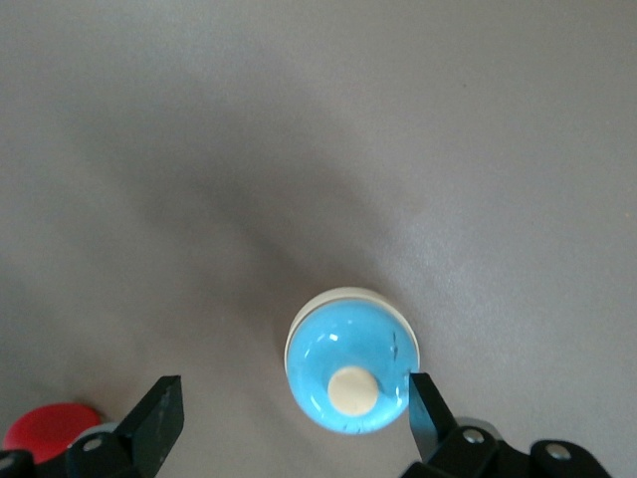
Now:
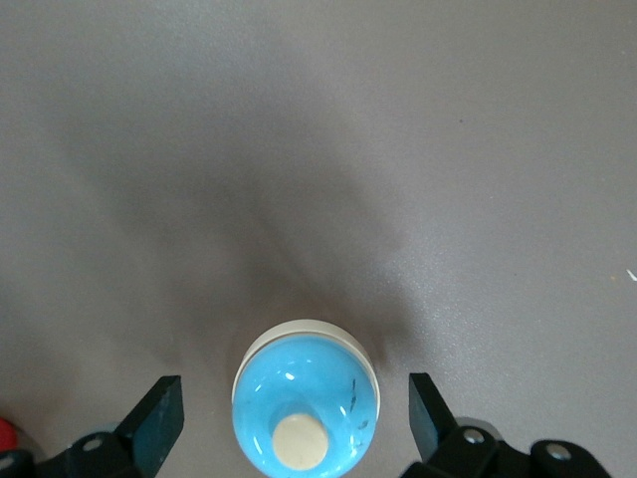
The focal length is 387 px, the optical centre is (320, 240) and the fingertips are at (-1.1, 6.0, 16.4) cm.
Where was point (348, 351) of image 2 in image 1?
[384, 309]
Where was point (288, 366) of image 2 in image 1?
[331, 329]
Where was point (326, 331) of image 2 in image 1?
[362, 294]
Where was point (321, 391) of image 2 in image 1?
[365, 346]
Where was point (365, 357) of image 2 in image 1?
[400, 312]
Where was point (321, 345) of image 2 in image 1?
[359, 307]
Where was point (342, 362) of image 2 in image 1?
[380, 319]
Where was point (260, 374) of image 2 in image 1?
[307, 340]
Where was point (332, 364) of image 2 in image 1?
[372, 322]
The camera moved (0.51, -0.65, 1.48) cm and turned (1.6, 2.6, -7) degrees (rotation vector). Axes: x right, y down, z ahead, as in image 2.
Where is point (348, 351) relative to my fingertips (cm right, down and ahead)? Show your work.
Match in image 1: (384, 309)
Lens distortion: small
Without the rotation = (384, 309) rotated by (-1.6, -2.6, 7) degrees = (357, 326)
Disparity in y = 326 − 351 = -25 px
Pixels from centre = 326 − 240 = 86 px
Depth = (focal length × move down − pixels from centre × move ahead) / disparity = (387 × (-0.65) − 86 × 1.48) / (-25) = (-251.55 − 127.28) / (-25) = -378.83 / (-25) = 15.2 cm
Right of the camera = (x − centre x) × depth / focal length = (348 − 320) × 15.2 / 387 = 1.1 cm
Down from the camera = (y − centre y) × depth / focal length = (351 − 240) × 15.2 / 387 = 4.4 cm
From the fingertips = (right, down, depth) − fingertips = (1.1, 4.4, 15.2) − (-1.1, 6.0, 16.4) = (2.2, -1.6, -1.2) cm
Between the fingers? maybe
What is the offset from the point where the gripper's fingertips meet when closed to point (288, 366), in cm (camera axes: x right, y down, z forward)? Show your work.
Match in image 1: (331, 329)
Lens distortion: small
Without the rotation = (331, 329) rotated by (-1.6, -2.6, 7) degrees = (302, 340)
Disparity in y = 340 − 366 = -26 px
Pixels from centre = 340 − 240 = 100 px
Depth = (focal length × move down − pixels from centre × move ahead) / disparity = (387 × (-0.65) − 100 × 1.48) / (-26) = (-251.55 − 148) / (-26) = -399.55 / (-26) = 15.4 cm
Right of the camera = (x − centre x) × depth / focal length = (288 − 320) × 15.4 / 387 = -1.3 cm
Down from the camera = (y − centre y) × depth / focal length = (366 − 240) × 15.4 / 387 = 5.0 cm
From the fingertips = (right, down, depth) − fingertips = (-1.3, 5.0, 15.4) − (-1.1, 6.0, 16.4) = (-0.2, -1.0, -1.0) cm
Between the fingers? maybe
